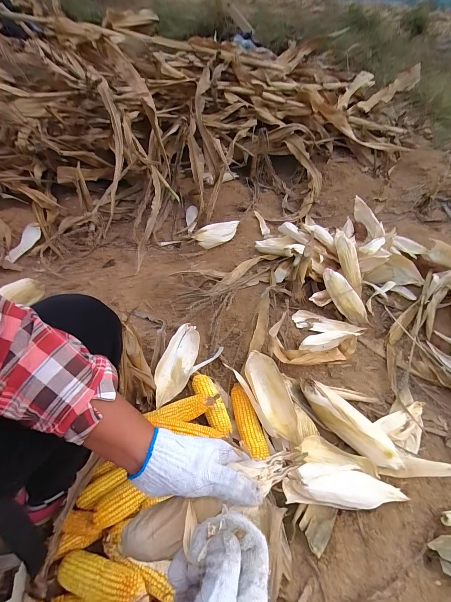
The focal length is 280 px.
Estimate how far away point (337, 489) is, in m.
0.53
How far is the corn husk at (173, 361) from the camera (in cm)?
71.2
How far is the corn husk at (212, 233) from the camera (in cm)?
106.7
